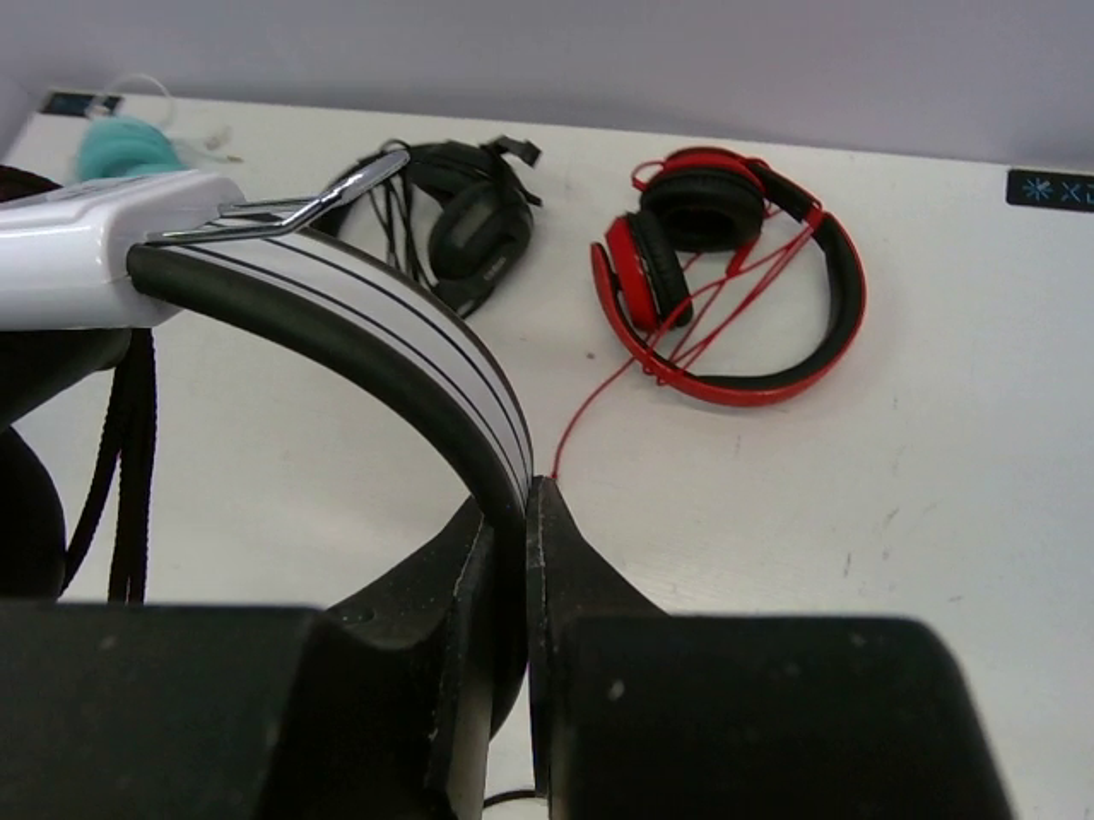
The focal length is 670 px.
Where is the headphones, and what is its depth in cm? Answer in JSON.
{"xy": [705, 200], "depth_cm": 45.1}
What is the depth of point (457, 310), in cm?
53.0
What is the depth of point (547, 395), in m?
0.507
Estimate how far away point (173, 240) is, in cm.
9.1
